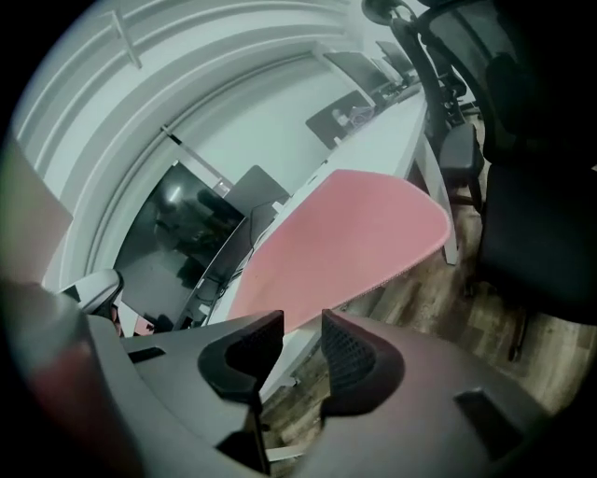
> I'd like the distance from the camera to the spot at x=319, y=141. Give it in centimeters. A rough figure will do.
110 cm
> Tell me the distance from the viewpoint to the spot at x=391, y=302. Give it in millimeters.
772 mm
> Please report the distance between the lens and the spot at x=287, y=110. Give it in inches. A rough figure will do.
38 in
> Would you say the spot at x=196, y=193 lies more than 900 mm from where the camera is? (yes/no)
No
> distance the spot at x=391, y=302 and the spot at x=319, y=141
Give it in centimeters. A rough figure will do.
138 cm
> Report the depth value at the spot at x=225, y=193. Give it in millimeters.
877 mm
